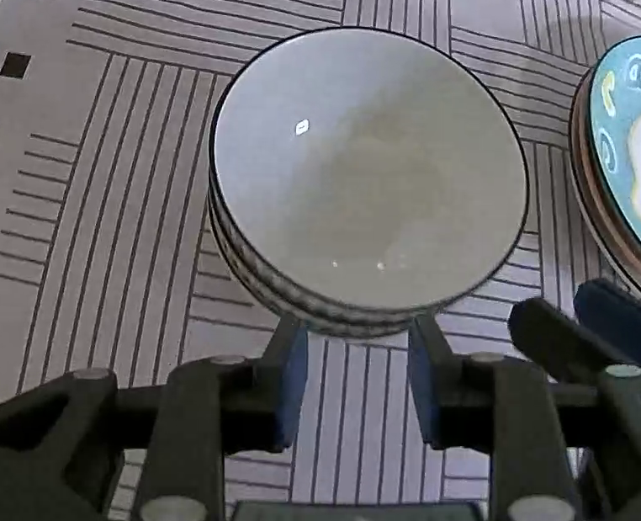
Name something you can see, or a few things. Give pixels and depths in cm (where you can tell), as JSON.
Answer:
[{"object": "striped cloth", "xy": [145, 19], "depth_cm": 33.1}, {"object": "stacked bowls", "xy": [370, 178]}]

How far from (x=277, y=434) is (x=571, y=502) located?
0.162 ft

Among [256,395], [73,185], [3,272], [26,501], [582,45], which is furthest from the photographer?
[582,45]

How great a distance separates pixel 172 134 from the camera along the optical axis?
0.312 meters

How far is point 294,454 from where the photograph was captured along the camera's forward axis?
0.894 ft

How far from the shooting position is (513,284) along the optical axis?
1.064 ft

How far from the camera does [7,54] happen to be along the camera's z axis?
30.2 centimetres

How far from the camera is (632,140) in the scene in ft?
1.146

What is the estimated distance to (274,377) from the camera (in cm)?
10.3

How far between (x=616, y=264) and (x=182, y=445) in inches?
11.38

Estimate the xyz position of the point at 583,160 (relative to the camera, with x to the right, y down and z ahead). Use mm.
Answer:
(140, -51, 314)

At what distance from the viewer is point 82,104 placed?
0.306 m

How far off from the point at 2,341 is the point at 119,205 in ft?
0.285

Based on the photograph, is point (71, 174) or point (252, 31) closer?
point (71, 174)

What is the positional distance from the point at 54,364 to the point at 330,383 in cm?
12.6

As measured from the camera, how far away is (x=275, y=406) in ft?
0.321

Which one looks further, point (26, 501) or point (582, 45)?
point (582, 45)

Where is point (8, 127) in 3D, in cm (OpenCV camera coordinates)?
(-16.1, -6.4, 29.1)
